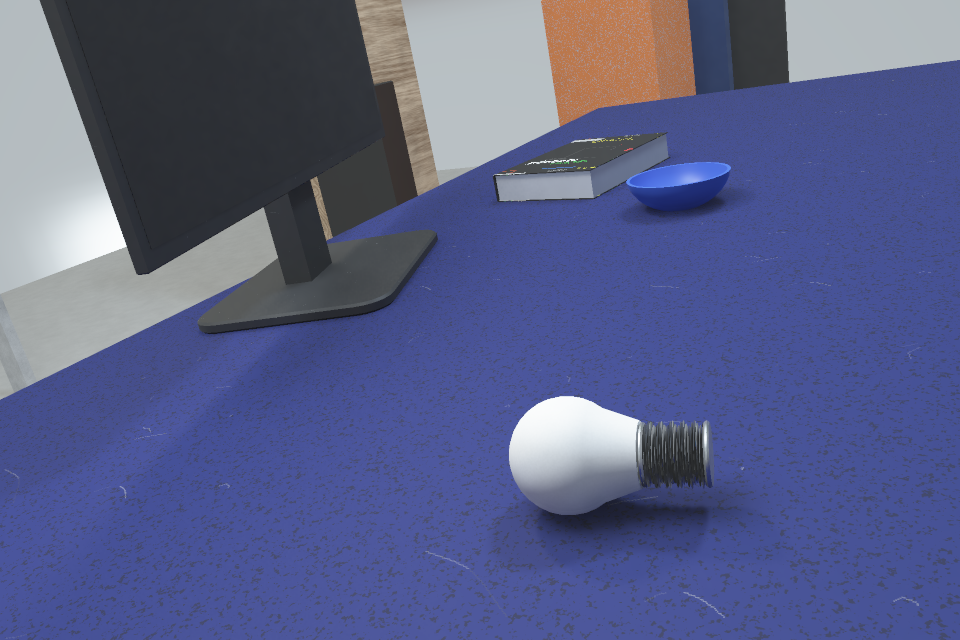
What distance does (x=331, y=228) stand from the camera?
274.1 centimetres

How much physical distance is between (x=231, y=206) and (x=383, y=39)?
8.454 feet

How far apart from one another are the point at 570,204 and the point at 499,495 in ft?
1.755

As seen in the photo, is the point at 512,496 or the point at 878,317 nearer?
the point at 512,496

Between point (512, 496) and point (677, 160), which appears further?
point (677, 160)

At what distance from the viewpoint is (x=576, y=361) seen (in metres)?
0.450

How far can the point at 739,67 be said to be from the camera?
3.379 metres

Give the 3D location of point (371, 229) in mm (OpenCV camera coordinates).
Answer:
(-124, -104, 897)

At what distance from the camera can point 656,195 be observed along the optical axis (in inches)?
27.51

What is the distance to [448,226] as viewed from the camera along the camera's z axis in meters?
0.837

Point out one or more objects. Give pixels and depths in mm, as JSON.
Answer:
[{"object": "bowl", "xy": [679, 193], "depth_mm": 689}, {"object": "book", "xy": [581, 168], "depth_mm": 834}]

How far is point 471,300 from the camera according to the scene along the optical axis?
0.589 meters

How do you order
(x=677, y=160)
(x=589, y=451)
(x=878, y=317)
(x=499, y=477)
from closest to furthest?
1. (x=589, y=451)
2. (x=499, y=477)
3. (x=878, y=317)
4. (x=677, y=160)

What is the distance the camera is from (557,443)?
29.1 cm

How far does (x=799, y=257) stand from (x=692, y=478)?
305 mm

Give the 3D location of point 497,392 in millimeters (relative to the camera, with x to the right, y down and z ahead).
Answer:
(10, 40, 432)

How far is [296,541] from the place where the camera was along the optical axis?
0.332 meters

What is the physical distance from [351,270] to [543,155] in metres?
0.361
